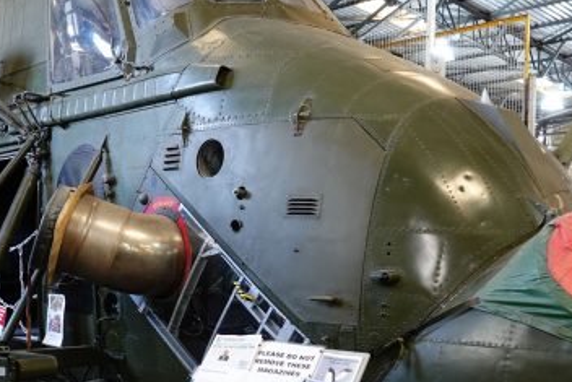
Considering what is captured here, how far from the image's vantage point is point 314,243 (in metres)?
4.08

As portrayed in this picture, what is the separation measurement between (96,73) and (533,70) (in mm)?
24844

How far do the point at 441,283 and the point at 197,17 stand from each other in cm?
251

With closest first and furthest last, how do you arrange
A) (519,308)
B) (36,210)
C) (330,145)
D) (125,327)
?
(519,308) → (330,145) → (125,327) → (36,210)

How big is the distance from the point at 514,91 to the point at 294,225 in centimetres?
2311

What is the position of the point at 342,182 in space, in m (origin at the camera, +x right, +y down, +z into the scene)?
(0.27, -0.04, 4.09)

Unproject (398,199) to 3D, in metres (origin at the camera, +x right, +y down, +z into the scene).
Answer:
(0.53, 0.04, 3.94)

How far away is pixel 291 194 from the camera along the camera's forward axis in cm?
422

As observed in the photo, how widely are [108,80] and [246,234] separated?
1894 millimetres

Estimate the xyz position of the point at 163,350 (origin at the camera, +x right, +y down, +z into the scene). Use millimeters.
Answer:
(-723, 938, 4759)

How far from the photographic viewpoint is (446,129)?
13.6ft

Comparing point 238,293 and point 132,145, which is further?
point 132,145

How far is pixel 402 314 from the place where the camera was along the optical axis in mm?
3799

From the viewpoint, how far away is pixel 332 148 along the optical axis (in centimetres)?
419

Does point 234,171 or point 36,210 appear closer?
point 234,171

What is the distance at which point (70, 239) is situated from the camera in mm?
4275

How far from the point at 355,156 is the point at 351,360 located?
107 centimetres

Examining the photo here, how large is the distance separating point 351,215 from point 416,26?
2331 cm

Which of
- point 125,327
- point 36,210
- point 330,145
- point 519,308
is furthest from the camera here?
point 36,210

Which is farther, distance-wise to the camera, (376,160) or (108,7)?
(108,7)

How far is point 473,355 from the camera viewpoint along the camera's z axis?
11.7ft

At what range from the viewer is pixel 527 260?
372cm

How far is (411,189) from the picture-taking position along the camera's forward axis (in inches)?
155
